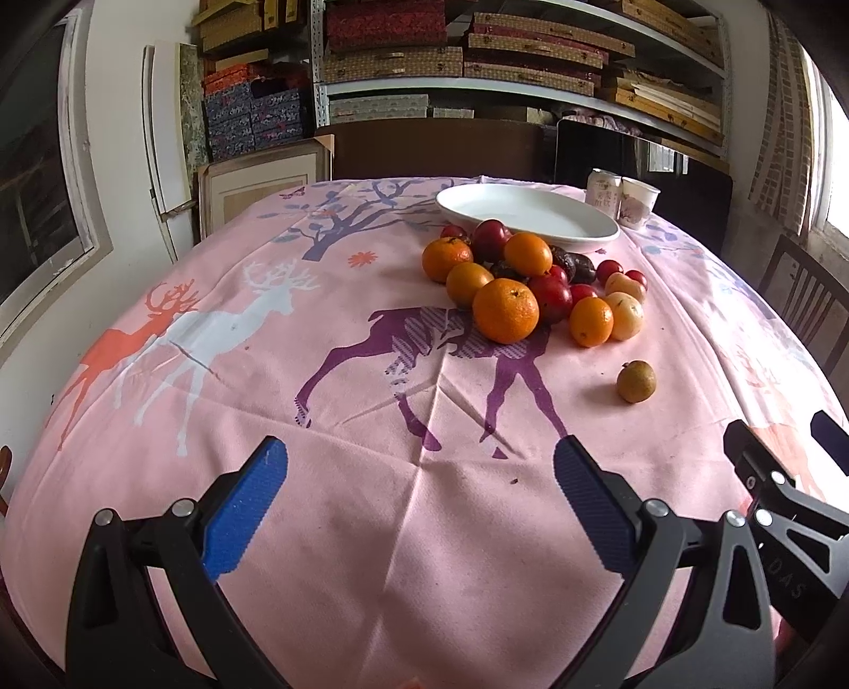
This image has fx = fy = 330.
Query: Looking at the large orange at (505, 309), how wide is it in centimetres?
Result: 4.5
Query: Okay, the white plate at (570, 223) versus the large orange at (505, 309): which one's closer to the camera?
Result: large orange
